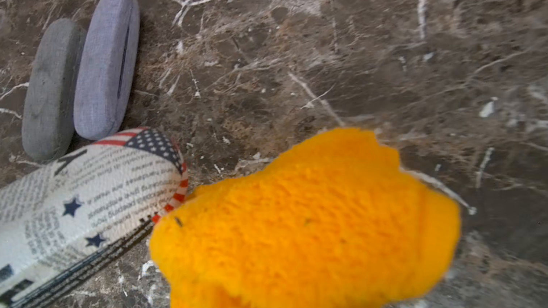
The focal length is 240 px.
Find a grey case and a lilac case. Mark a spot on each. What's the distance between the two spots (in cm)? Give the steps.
Grey case: pixel (49, 90), depth ≈ 28.3 cm
Lilac case: pixel (107, 64), depth ≈ 25.2 cm
Difference in the image plane ≈ 8.9 cm
Depth difference = 28.3 - 25.2 = 3.1 cm
Straight-line distance = √(difference in the image plane² + depth difference²) = √(8.9² + 3.1²) = 9.4 cm
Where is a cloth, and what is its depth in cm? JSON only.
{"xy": [291, 241], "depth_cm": 6.4}
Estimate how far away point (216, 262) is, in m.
0.066
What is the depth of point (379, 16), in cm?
20.2
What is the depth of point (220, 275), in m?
0.066
